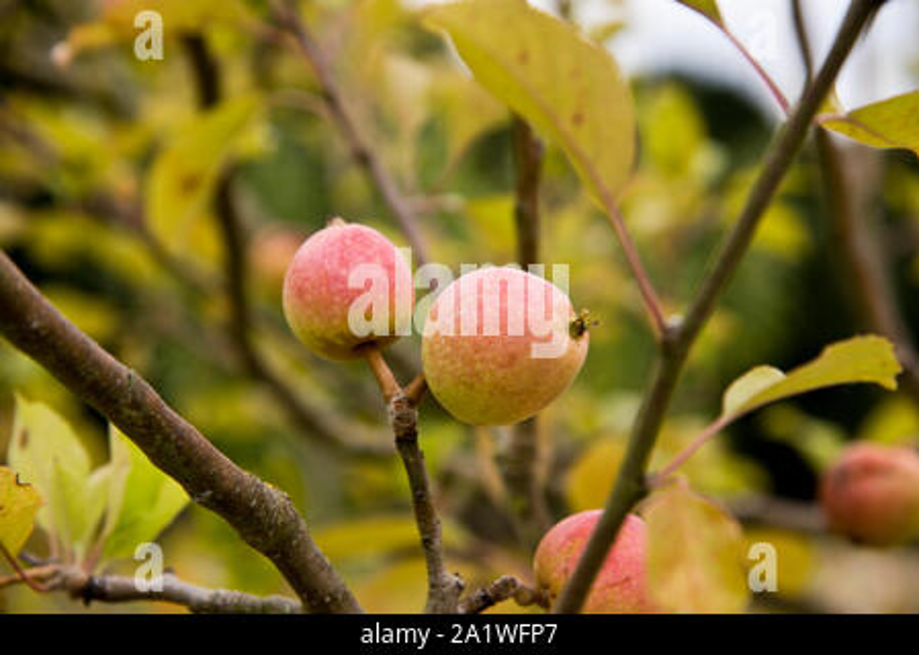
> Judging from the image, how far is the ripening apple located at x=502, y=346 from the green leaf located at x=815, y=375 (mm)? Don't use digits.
Eighty-two millimetres
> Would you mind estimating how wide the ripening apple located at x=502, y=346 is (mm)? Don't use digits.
Thirty-eight millimetres
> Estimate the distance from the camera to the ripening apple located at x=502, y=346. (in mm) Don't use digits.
Three hundred forty-eight millimetres
